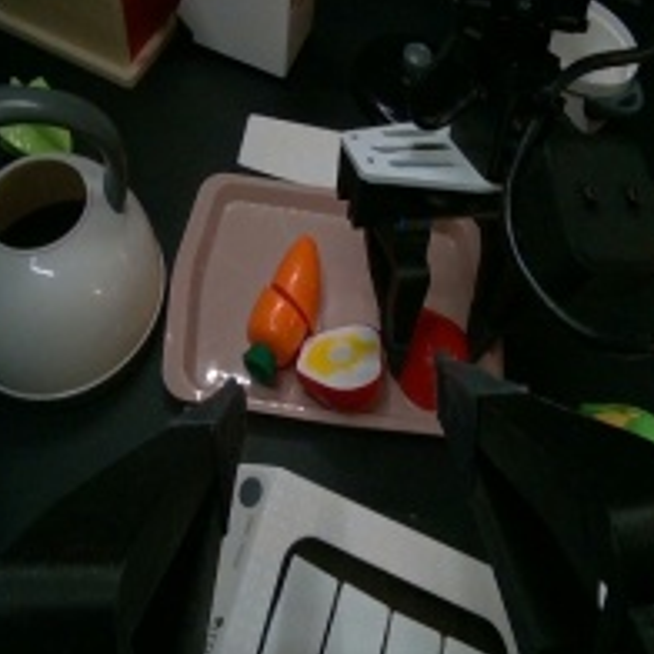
(1) how far behind the surface at (x=452, y=508), depth-wise, is the surface at (x=245, y=185), in mm? A rough figure will do. Number only.
Solution: 83
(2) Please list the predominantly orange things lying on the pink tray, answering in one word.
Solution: Carrot
(3) Is the white kettle at (x=45, y=275) nearer to the point the photo was taken from than the carrot at (x=291, y=288)? Write 1 for yes and 0 for no.
Solution: 1
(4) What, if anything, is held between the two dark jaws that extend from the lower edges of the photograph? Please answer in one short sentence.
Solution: The jaws are open and do not appear to be holding anything.
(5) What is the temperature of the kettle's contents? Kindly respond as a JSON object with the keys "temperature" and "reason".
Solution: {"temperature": null, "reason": "The temperature cannot be determined from a photograph."}
